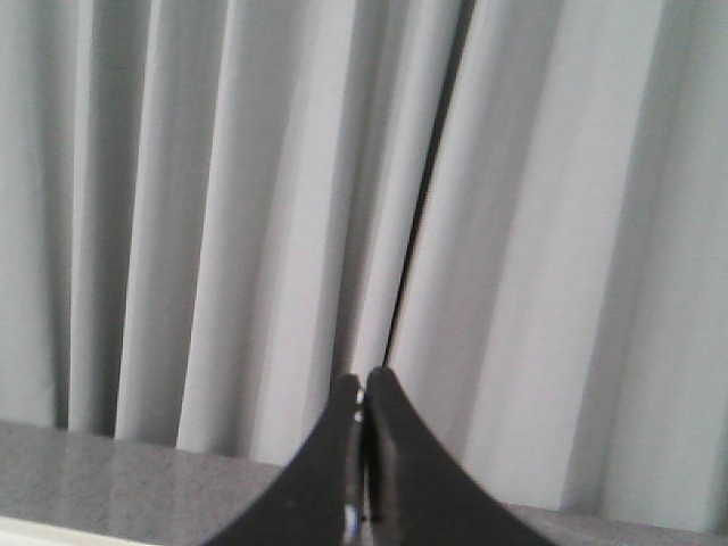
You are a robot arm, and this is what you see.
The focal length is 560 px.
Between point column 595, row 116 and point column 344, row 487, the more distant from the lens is point column 595, row 116.
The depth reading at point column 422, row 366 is 68 cm.
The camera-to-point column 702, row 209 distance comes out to 64 cm.
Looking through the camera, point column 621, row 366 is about 69 cm away.
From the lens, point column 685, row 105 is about 63 cm away.
